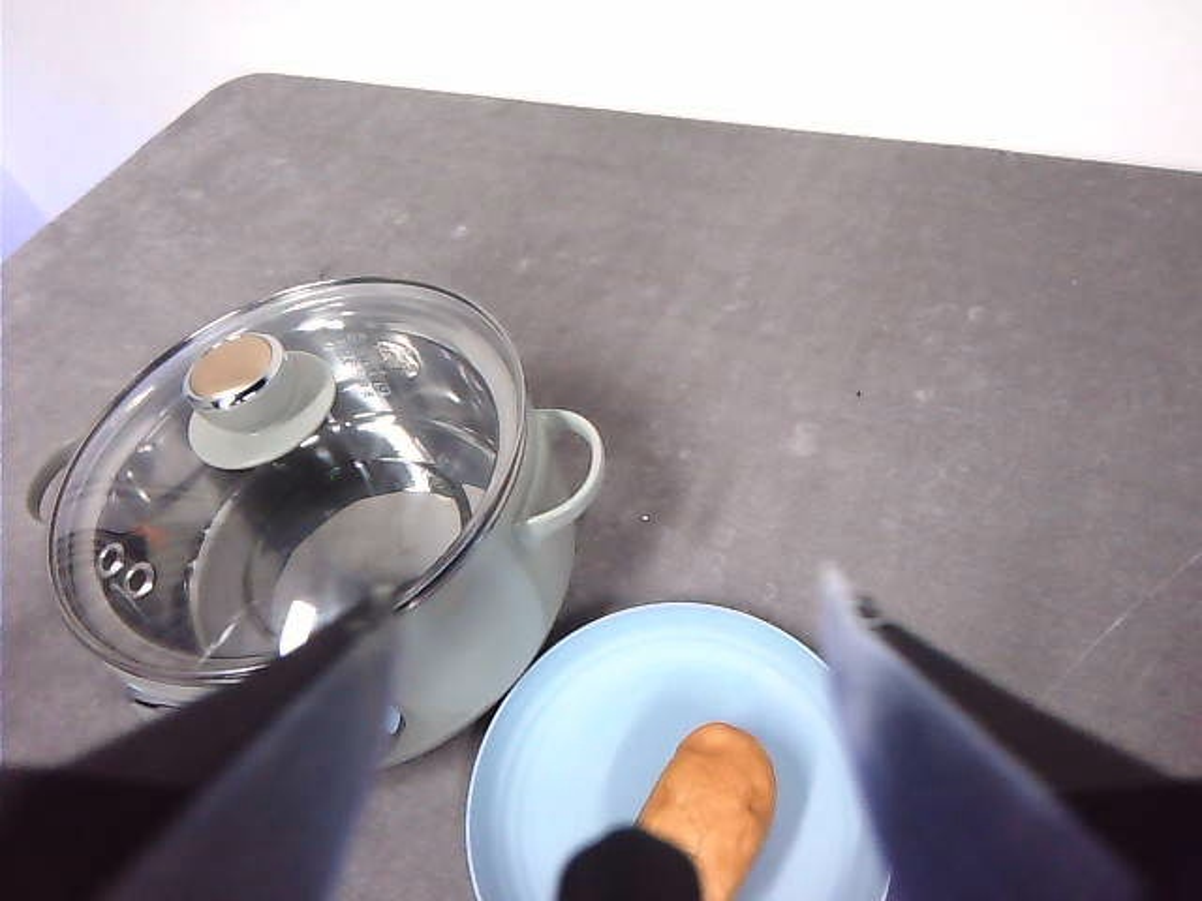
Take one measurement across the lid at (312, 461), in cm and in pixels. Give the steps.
True size ≈ 23.0 cm
Opposite edges: (50, 570), (521, 376)
Size in the image = √((521 - 50)² + (570 - 376)²) = 509 px
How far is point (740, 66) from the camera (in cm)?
72.7
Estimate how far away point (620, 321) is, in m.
0.627
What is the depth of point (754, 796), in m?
0.364
